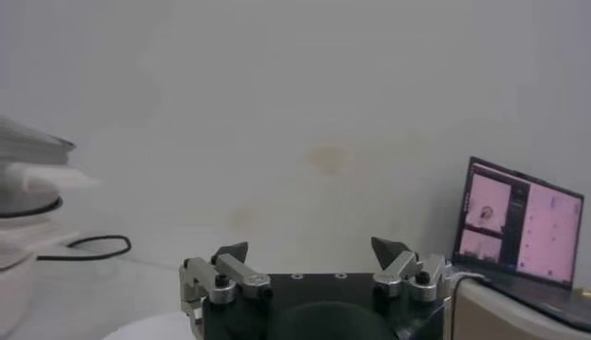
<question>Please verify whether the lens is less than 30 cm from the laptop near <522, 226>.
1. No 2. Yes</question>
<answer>1</answer>
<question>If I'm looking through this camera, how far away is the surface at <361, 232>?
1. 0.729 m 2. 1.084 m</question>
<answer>1</answer>
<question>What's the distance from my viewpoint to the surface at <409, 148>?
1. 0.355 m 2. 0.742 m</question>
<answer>2</answer>
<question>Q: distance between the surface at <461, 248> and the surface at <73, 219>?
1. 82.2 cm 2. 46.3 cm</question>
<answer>1</answer>
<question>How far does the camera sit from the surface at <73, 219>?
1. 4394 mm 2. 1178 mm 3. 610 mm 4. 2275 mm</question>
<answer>3</answer>
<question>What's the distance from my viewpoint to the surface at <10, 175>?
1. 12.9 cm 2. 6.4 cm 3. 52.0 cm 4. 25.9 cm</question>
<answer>4</answer>
